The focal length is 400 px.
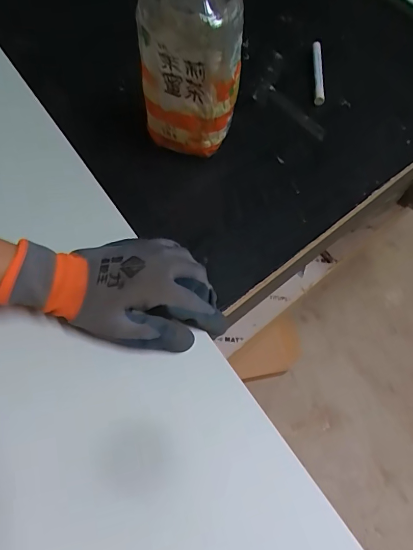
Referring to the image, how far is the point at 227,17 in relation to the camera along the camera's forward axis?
0.33 metres

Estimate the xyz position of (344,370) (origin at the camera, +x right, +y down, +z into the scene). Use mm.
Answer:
(402, 280, 1153)

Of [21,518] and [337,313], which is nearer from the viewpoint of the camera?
[21,518]

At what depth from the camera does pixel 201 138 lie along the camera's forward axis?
418mm

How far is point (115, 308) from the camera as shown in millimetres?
311

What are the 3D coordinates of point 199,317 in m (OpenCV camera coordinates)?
(-0.006, 0.036, 0.333)

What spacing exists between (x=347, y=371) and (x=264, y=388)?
0.25 m

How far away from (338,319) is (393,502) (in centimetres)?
49.6

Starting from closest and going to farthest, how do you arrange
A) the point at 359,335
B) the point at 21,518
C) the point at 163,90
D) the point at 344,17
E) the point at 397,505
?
the point at 21,518 < the point at 163,90 < the point at 344,17 < the point at 397,505 < the point at 359,335

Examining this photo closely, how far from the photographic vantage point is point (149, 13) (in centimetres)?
33.8

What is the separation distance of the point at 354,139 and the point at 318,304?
0.78 m

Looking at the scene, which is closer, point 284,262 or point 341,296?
point 284,262

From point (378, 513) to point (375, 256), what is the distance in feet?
2.44

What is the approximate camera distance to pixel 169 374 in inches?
13.36

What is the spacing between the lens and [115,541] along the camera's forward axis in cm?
31.8

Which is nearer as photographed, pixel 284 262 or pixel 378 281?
pixel 284 262

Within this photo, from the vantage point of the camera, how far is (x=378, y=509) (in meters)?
1.02

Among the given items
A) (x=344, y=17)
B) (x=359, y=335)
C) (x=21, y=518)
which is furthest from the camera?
(x=359, y=335)

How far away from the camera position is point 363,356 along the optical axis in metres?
1.18

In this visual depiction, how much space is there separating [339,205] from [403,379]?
3.038 ft

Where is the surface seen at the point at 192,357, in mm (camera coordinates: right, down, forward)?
(-12, 70, 335)

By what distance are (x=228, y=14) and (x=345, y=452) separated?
42.61 inches

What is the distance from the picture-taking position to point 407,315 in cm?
124.8
